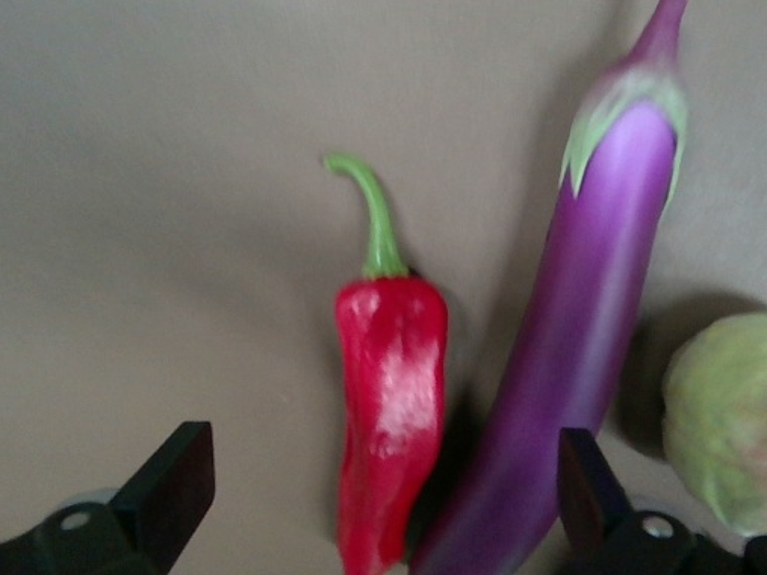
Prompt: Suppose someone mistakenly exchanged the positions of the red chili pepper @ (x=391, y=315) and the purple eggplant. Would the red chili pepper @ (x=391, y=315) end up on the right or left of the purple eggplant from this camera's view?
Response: right

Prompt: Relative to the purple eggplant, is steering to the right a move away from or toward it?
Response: toward

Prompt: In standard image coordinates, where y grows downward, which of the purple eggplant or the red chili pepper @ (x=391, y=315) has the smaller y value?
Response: the purple eggplant

